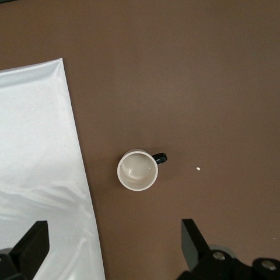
Is the target, the white mug at (138, 170), left or right of where the fingers are?
Answer:
right
Along the line the hand is pointing, how far ahead of the fingertips does the white mug at (138, 170) lie (centimeters)? Number only.
Answer:
43.8
